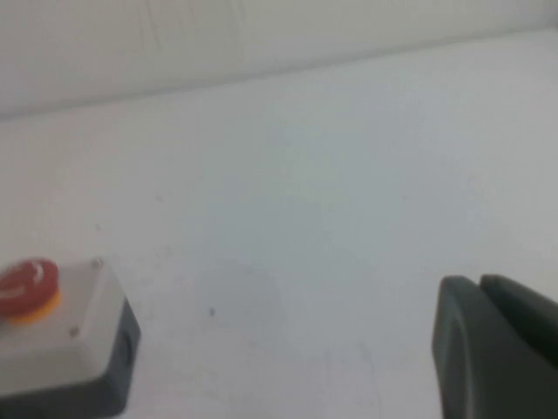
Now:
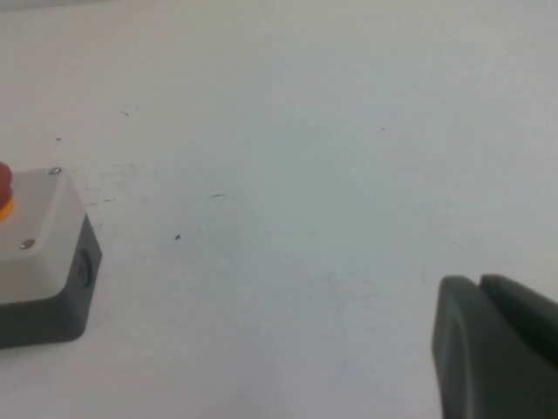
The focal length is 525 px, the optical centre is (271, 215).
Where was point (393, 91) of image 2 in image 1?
[407, 155]
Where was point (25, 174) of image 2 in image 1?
[70, 267]
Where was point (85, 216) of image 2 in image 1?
[125, 299]
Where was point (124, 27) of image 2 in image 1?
[156, 115]
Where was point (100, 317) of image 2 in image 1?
[141, 395]
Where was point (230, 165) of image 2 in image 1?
[256, 238]
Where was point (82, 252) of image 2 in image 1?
[122, 334]
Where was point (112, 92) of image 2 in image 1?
[146, 178]
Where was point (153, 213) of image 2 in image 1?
[186, 290]
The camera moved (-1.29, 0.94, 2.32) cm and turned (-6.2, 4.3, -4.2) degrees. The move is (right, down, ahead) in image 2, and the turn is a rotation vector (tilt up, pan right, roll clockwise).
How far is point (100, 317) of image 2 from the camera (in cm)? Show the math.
Same point in image 1: (141, 395)
Lens distortion: small
Corrected for the turn = (141, 395) rotated by (6.2, -4.3, 4.2) degrees = (92, 326)
Disparity in y = 326 - 317 = 9 px, too small to triangulate
Depth: about 29.9 cm
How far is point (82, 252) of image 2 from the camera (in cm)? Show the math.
Same point in image 1: (122, 334)
Lens distortion: small
Corrected for the turn = (122, 334) rotated by (6.2, -4.3, 4.2) degrees = (75, 265)
Disparity in y = 265 - 252 = 13 px
Pixels from centre = 265 - 215 = 50 px
Depth = (focal length * move down - pixels from centre * move ahead) / disparity = (525 * 0.94 - 50 * 2.32) / 13 = (493.5 - 116) / 13 = 377.5 / 13 = 29.0 cm
